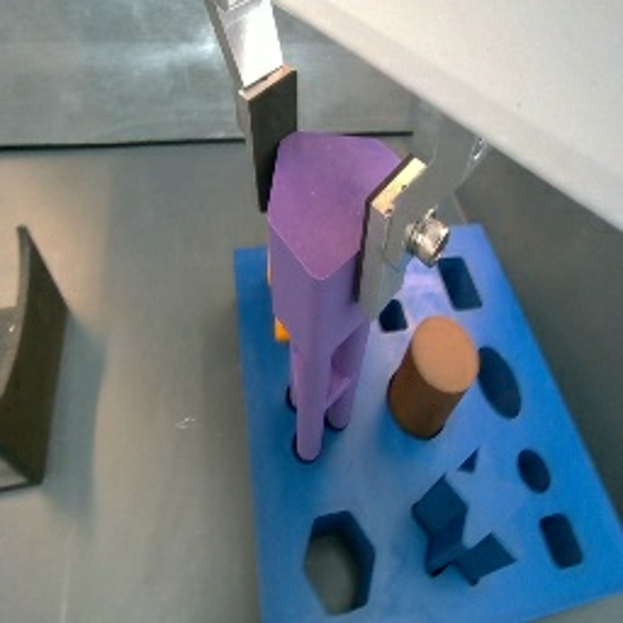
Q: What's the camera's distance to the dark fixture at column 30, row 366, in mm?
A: 265 mm, roughly.
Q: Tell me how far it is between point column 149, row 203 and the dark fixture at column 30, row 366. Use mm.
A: The distance is about 180 mm.
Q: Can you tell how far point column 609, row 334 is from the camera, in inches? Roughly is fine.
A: 12 in or so.
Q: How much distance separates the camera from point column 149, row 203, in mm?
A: Maybe 401 mm.
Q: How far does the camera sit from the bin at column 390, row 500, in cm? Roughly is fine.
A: Approximately 24 cm.
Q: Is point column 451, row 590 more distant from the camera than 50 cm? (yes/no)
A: No
